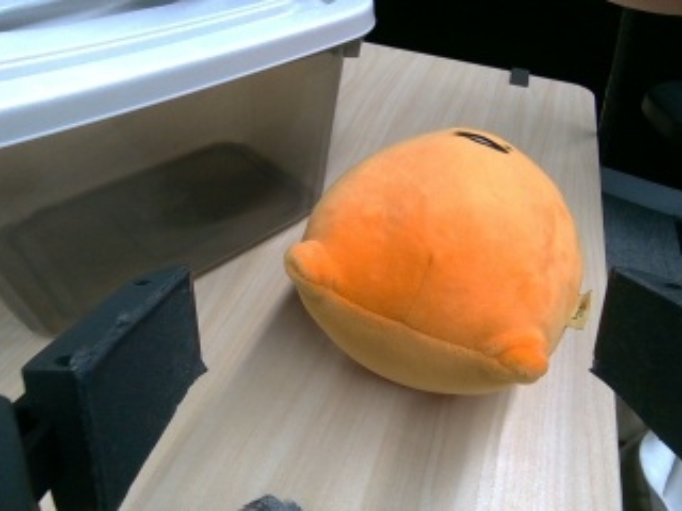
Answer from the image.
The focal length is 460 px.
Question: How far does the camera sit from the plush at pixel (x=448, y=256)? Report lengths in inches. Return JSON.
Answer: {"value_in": 6.7}

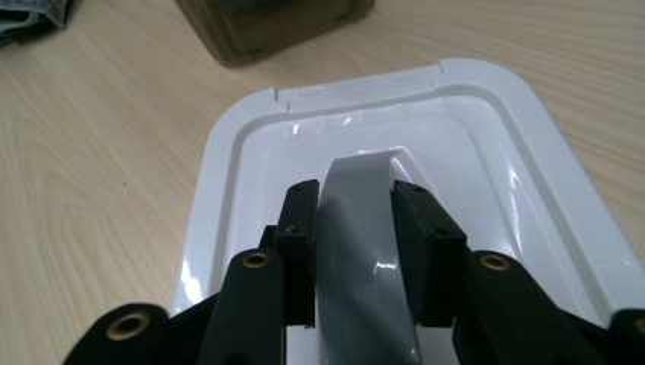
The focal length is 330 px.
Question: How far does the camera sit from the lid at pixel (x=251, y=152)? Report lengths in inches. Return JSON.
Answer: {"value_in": 7.0}

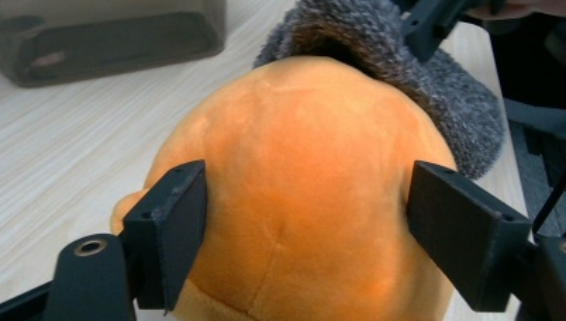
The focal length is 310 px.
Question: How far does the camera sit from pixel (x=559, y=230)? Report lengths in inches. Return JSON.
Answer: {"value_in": 39.4}

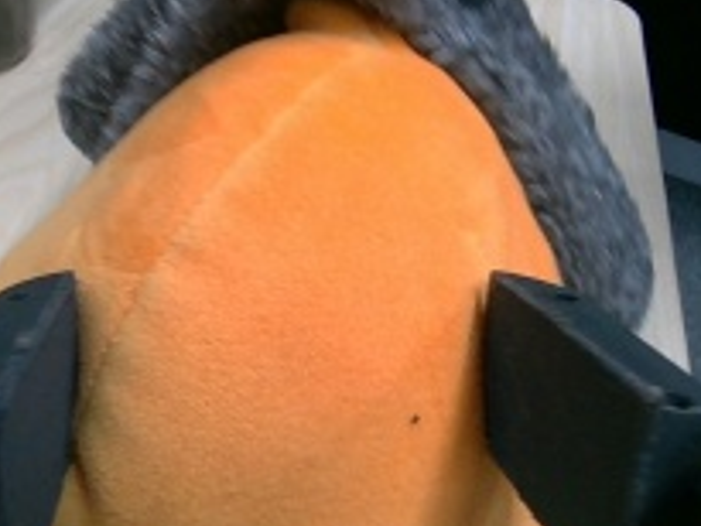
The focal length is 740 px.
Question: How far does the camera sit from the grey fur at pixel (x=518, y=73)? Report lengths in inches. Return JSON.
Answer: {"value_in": 6.2}

